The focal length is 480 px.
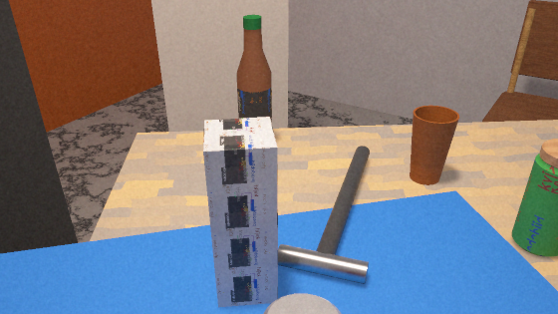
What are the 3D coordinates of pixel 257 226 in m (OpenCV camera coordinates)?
(-0.022, 0.072, 0.494)

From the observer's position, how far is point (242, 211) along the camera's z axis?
48.3 cm

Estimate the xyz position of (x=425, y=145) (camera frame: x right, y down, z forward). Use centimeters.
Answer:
(22.0, -1.7, 73.7)

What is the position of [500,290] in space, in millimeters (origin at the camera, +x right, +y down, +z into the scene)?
(260, 158, 570)

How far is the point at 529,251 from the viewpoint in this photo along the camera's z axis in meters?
0.62

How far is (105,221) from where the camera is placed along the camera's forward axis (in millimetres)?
689

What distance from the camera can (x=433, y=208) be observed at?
716 millimetres

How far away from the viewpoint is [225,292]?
53.3cm

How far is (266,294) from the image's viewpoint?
0.54 meters

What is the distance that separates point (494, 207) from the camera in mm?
720

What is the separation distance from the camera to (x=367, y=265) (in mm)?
568

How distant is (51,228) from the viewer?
94.7 cm
